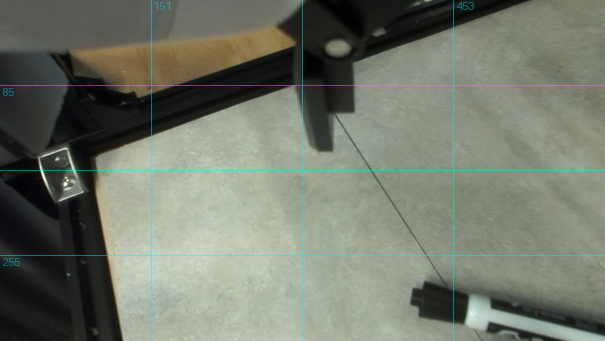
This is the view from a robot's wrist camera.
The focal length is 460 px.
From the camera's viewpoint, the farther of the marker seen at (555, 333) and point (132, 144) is point (132, 144).
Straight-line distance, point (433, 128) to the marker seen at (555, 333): 5.5 inches.
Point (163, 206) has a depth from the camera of 11.3 inches.
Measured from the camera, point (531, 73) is 12.1 inches away.
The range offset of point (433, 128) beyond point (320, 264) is 1.5 inches.
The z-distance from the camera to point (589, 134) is 10.7 inches.
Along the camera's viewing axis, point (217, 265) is 10.3 inches out.
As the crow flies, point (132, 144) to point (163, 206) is 2.2 inches.
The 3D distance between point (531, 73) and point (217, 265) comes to 9.6 inches.
